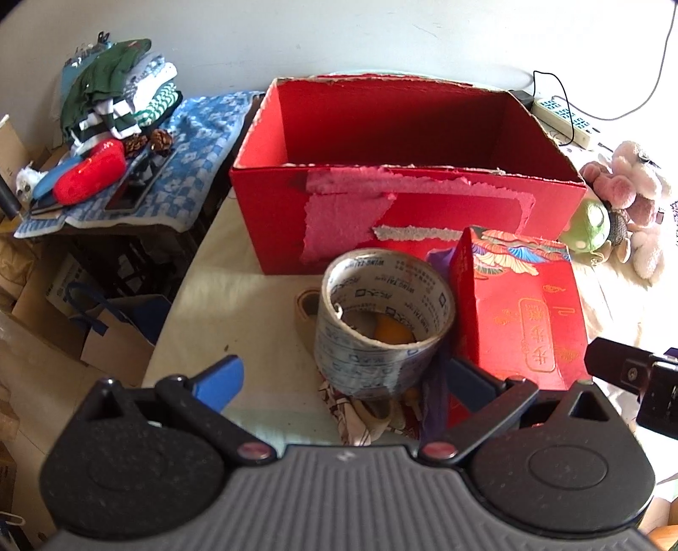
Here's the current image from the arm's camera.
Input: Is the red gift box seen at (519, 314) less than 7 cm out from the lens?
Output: No
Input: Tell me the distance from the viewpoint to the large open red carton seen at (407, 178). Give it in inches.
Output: Approximately 8.1 in
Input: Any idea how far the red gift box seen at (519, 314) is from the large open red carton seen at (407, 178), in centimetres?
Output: Approximately 11.5 cm
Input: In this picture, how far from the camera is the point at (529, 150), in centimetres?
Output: Approximately 28.1 cm
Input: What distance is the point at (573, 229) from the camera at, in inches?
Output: Approximately 11.4 in
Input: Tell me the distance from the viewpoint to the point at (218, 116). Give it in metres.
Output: Approximately 0.529 m
